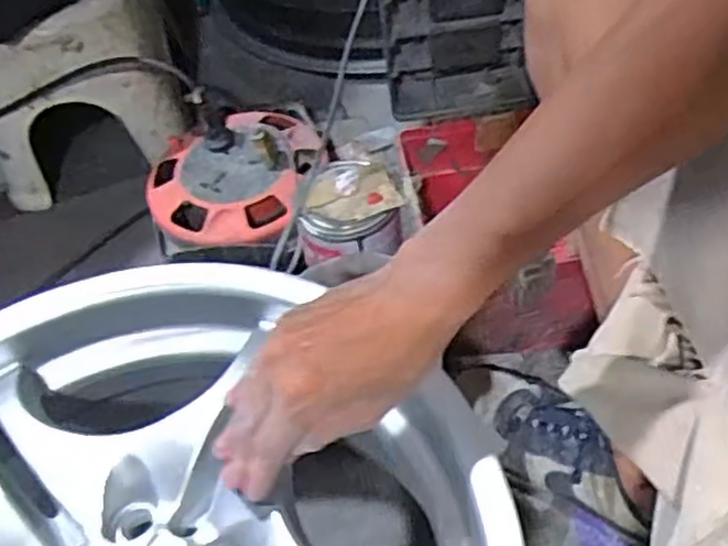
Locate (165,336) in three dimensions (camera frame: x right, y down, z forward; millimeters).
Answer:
(-149, 48, 563)

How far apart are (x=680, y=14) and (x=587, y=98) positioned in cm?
5.3

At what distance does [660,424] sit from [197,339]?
1.086 ft

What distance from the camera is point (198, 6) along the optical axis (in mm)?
1025

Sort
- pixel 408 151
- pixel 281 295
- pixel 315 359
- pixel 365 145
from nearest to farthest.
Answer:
pixel 315 359, pixel 281 295, pixel 408 151, pixel 365 145

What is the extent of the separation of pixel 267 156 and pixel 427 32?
0.217 metres

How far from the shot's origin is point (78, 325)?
0.547 meters

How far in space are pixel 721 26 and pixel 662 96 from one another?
0.122 ft

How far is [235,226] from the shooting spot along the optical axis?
2.501 feet

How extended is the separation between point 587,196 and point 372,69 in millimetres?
691

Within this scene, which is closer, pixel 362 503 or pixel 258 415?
pixel 258 415

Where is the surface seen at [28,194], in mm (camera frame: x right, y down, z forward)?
(-404, -95, 911)

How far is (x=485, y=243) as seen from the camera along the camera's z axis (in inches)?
14.57

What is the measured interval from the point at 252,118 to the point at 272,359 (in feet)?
1.665

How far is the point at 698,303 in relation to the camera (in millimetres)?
413

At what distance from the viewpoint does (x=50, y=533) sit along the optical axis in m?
0.477

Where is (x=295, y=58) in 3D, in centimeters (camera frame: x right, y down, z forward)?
(-9.4, -29.7, 102.7)

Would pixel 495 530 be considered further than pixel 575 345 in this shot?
No

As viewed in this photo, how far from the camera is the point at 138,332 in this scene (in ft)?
1.857

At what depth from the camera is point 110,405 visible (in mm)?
601

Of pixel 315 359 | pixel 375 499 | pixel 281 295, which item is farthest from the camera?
pixel 375 499

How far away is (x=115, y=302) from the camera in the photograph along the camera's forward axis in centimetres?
54.3
